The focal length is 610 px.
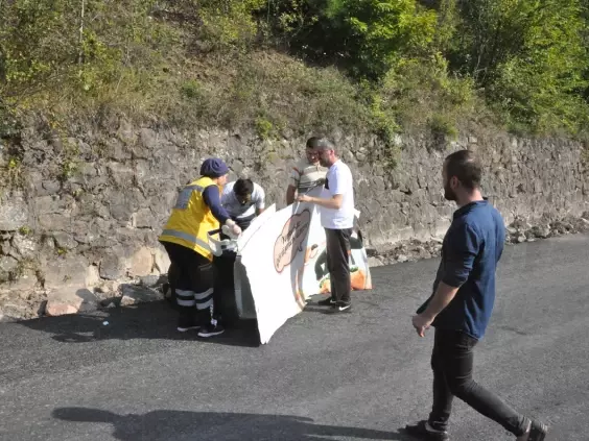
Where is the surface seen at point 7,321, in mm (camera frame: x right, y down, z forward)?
(-2896, 1023, 6115)

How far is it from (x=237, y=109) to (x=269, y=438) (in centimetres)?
593

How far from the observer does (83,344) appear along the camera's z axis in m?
5.56

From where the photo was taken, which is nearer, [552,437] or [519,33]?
[552,437]

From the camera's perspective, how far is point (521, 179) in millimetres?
13971

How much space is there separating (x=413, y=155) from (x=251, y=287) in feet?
21.8

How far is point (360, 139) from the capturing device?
34.8ft

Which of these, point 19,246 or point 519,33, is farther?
point 519,33

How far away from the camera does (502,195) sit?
44.4ft

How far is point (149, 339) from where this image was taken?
575cm

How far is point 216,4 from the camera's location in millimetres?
11518

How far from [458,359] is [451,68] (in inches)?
503

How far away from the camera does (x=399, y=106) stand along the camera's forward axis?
38.4ft

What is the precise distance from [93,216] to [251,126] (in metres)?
2.81

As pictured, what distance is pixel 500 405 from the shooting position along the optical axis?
3.75 metres

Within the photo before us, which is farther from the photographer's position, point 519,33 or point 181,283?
point 519,33

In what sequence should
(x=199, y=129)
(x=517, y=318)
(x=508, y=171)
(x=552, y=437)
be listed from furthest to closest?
1. (x=508, y=171)
2. (x=199, y=129)
3. (x=517, y=318)
4. (x=552, y=437)

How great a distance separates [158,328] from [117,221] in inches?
85.9

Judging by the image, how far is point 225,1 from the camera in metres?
11.5

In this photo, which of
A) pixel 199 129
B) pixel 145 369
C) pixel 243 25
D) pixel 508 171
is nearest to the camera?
pixel 145 369

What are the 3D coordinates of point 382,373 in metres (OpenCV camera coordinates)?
(0.76, 1.32, 5.21)

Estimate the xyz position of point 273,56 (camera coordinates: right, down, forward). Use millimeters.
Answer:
(-409, -3131, 11577)

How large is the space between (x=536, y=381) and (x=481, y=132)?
28.9ft
